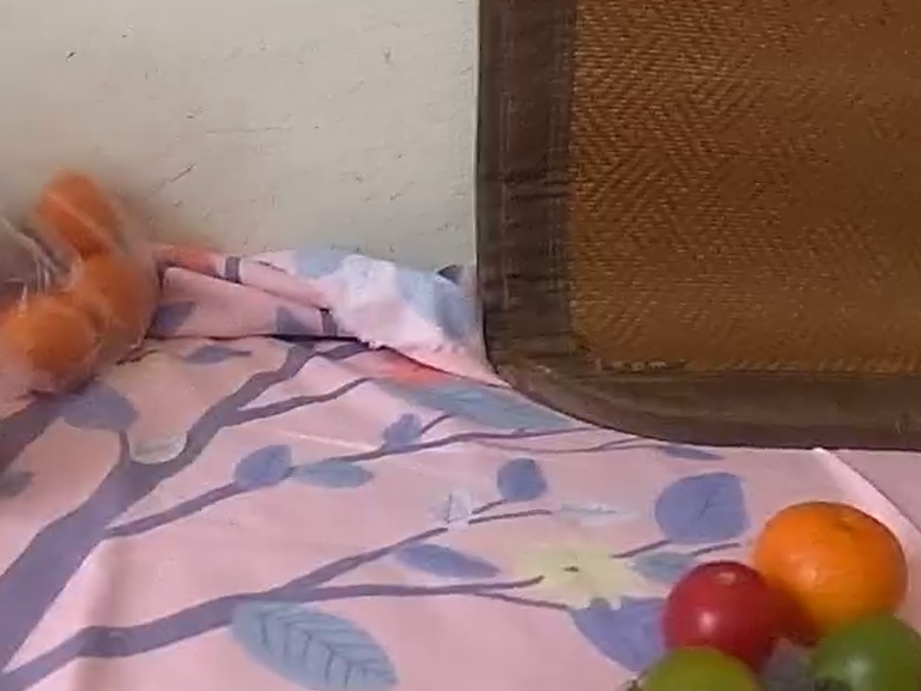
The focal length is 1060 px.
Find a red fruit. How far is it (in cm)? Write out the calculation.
Position in the image: (724, 605)
Edge pixels: (667, 596), (784, 626)
Size in the image = sqrt((784 - 667)**2 + (626 - 596)**2) = 121 px
True size ~ 2.9 cm
Depth = focal length * true size / size in the image = 1060 * 2.9 / 121 = 25.4 cm
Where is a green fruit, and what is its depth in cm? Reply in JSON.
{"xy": [872, 669], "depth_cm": 23.3}
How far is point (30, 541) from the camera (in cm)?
26.2
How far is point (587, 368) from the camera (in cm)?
39.6
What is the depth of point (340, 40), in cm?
38.3
